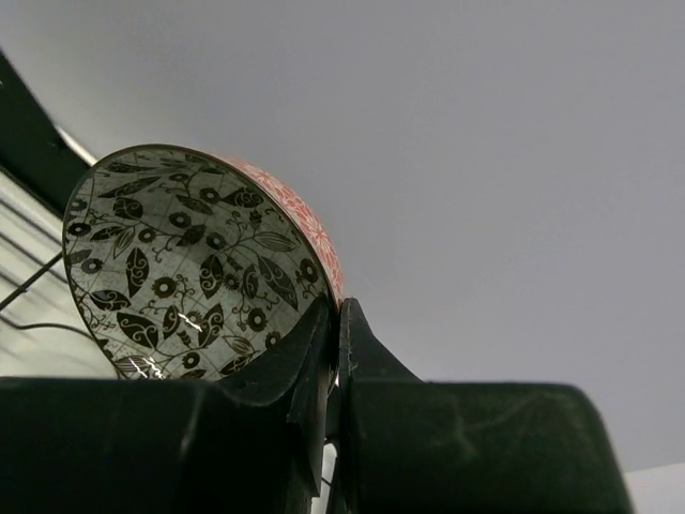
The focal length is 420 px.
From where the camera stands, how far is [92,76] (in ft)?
0.897

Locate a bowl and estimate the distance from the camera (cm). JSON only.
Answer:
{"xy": [193, 268], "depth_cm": 17.9}

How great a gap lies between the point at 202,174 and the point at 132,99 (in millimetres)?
171

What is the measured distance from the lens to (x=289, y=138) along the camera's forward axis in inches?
11.20

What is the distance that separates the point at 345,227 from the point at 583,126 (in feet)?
0.564

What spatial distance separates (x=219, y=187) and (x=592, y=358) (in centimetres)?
36.4

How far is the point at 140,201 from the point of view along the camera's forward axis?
0.160 m

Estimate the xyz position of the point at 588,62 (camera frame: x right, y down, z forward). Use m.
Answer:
(0.133, -0.108, 0.234)

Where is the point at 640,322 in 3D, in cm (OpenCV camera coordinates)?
(24.0, 5.6, 34.5)

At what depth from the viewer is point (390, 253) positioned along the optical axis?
1.092 ft

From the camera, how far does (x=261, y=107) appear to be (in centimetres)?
27.3

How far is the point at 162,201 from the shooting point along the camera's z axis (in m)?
0.163

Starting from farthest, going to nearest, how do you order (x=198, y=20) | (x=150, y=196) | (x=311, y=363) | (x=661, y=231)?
(x=661, y=231)
(x=198, y=20)
(x=150, y=196)
(x=311, y=363)

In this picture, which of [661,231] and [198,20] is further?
[661,231]

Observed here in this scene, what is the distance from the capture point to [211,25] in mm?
247

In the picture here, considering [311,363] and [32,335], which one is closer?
[311,363]

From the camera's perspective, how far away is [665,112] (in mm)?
245

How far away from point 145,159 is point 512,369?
0.368 metres
